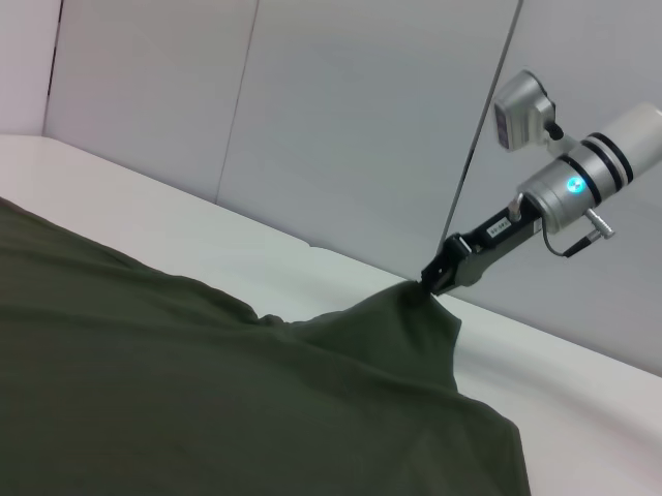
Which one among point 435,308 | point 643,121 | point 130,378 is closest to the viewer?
point 130,378

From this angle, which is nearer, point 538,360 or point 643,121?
point 643,121

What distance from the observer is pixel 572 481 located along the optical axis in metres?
0.48

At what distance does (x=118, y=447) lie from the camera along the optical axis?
14.97 inches

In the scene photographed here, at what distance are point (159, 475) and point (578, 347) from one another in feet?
2.00

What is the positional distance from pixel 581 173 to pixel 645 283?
0.31 m

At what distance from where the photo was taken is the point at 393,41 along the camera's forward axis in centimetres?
86.9

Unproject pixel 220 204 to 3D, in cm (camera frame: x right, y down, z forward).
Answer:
(-16.9, -7.9, 103.0)

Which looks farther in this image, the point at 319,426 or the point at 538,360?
the point at 538,360

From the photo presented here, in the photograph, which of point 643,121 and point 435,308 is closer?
point 643,121

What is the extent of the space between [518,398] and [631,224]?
31.1 cm

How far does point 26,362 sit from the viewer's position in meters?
0.45

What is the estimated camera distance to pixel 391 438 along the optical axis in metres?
0.46

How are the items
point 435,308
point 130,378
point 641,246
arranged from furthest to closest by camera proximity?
point 641,246 > point 435,308 > point 130,378

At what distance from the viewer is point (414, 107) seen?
870mm

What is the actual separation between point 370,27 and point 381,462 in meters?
0.64

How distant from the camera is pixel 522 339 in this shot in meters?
0.78

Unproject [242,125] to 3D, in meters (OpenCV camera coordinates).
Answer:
(-0.128, -0.200, 0.992)

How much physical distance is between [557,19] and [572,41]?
34mm

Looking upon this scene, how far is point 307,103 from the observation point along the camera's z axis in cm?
93.8

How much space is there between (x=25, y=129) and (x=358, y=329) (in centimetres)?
81.5

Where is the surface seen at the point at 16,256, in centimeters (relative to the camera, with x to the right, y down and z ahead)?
(-29.9, 0.4, 61.9)

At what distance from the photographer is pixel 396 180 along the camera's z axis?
896 millimetres
